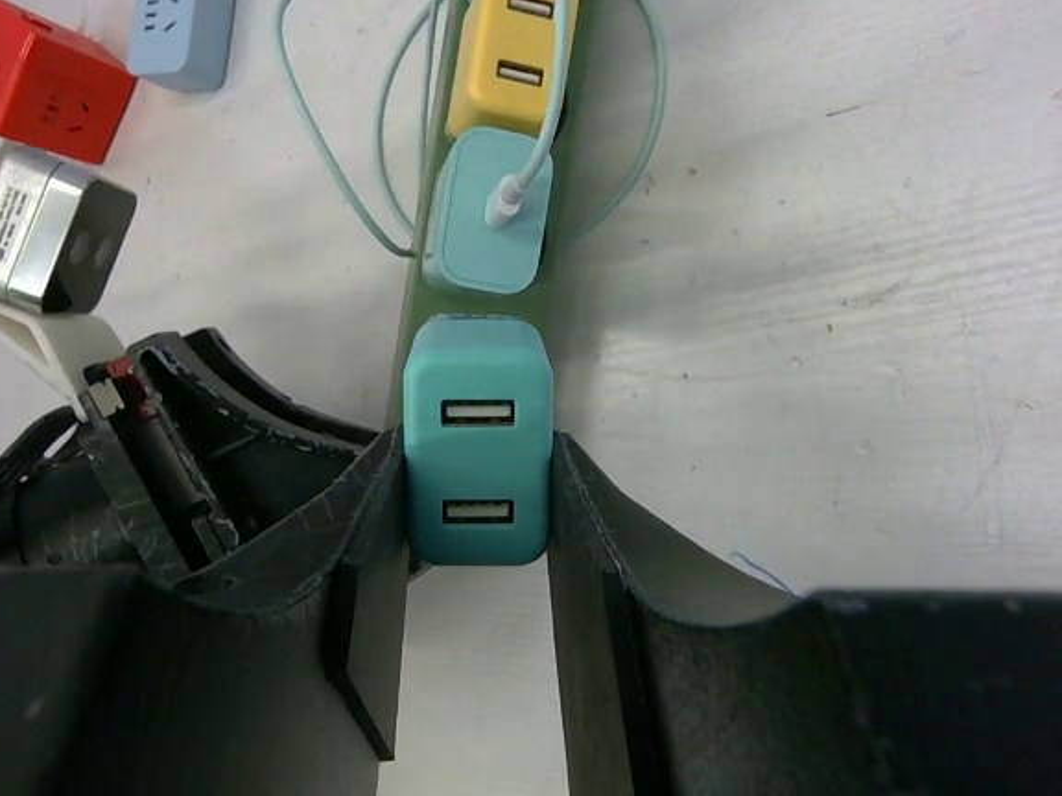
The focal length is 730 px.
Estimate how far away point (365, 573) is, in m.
0.097
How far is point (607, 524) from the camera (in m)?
0.097
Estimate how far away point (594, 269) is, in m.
0.258
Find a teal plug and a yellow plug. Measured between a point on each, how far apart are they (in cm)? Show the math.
Teal plug: pixel (478, 376), depth ≈ 12.8 cm
Yellow plug: pixel (506, 39), depth ≈ 18.3 cm
Gap across the image ≈ 8.5 cm
Depth gap = 18.3 - 12.8 = 5.5 cm
Straight-line distance = √(gap across the image² + depth gap²) = √(8.5² + 5.5²) = 10.1 cm
